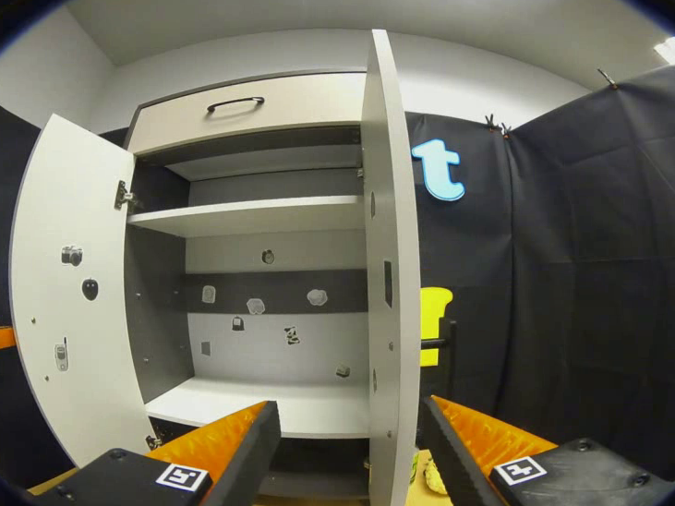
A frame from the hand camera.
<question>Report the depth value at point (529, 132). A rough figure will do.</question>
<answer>100 centimetres</answer>
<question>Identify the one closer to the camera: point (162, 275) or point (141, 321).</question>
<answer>point (141, 321)</answer>
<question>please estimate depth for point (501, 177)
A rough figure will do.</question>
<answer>113 centimetres</answer>
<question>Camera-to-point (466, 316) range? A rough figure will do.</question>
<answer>103 centimetres</answer>
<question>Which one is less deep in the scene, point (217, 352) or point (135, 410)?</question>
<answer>point (135, 410)</answer>
